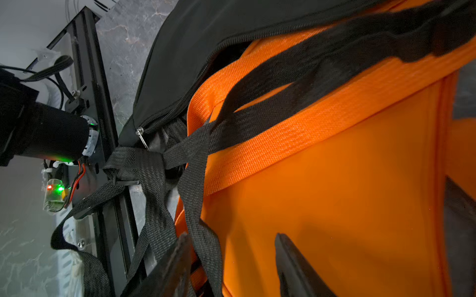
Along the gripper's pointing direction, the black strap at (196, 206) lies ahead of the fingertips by 2.8 cm.
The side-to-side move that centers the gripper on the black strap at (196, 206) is 2.8 cm left.
